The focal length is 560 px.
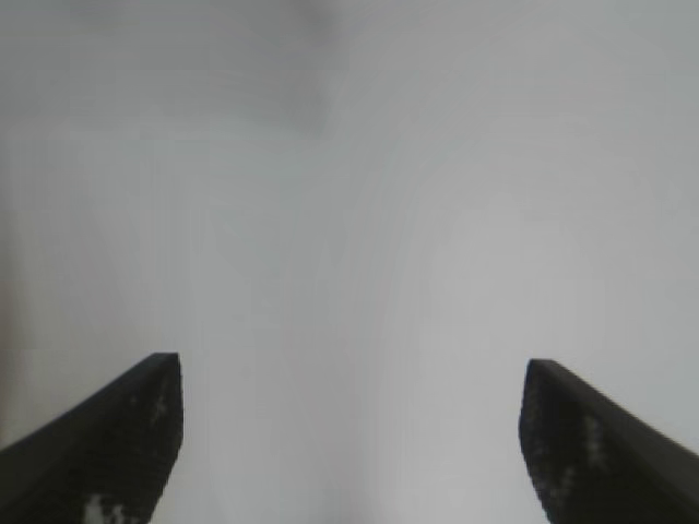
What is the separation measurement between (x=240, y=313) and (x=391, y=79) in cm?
12.8

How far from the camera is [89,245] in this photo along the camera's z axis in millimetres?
261

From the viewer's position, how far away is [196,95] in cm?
24.4

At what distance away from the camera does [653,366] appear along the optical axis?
27.1 cm

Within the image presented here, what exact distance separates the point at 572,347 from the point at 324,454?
0.133m

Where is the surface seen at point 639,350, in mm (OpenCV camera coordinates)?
(136, 49, 269)

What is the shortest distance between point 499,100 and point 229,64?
117mm

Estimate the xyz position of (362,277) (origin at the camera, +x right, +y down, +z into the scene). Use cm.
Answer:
(0.4, 1.4, 26.3)

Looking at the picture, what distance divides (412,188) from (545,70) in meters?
0.075

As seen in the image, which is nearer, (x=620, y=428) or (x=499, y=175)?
(x=620, y=428)

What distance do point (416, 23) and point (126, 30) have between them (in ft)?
0.401

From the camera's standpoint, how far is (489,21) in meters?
0.237

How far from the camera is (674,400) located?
27.4 cm

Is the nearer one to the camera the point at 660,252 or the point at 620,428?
the point at 620,428

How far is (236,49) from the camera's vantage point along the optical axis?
0.239 m

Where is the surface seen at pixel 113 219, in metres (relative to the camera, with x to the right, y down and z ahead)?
(-0.110, -0.013, 0.258)

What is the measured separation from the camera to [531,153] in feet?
0.816

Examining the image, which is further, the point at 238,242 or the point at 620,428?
the point at 238,242

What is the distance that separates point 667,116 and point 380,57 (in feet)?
0.416

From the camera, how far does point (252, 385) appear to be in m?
0.276

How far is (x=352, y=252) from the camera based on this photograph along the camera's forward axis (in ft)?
0.852
